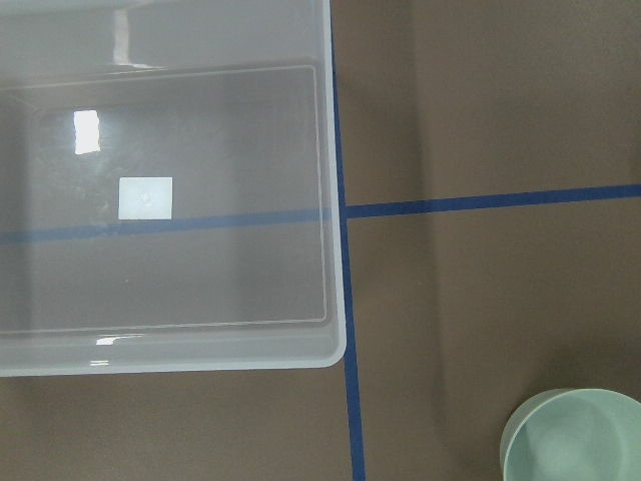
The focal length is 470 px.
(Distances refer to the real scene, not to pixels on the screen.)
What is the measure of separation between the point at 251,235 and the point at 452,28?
23.1cm

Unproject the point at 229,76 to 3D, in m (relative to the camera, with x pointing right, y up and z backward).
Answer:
(-0.075, 0.136, -0.382)

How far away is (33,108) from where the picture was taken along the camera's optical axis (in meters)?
0.391

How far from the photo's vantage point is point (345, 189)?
371 mm

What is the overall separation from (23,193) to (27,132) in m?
0.052

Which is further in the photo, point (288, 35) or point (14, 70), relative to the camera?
point (14, 70)

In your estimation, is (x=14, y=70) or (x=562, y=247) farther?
(x=14, y=70)

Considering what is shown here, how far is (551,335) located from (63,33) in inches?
16.79

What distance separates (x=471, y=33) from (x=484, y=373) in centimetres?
26.7

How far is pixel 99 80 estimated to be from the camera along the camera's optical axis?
38.8 centimetres

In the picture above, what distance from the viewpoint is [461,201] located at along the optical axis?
36.4cm

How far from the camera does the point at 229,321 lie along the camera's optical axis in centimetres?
36.9

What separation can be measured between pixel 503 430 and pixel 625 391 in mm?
97

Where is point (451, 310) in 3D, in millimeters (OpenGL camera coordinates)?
(100, -52, -360)

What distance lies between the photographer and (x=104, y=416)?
0.371 metres

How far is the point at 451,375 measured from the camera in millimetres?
357

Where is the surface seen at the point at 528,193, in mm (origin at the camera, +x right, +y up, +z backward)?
(161, 38, -361)

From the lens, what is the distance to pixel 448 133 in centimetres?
36.8

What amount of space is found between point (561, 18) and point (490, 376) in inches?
11.29

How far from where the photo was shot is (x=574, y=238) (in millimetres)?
357

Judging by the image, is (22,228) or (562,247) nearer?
(562,247)
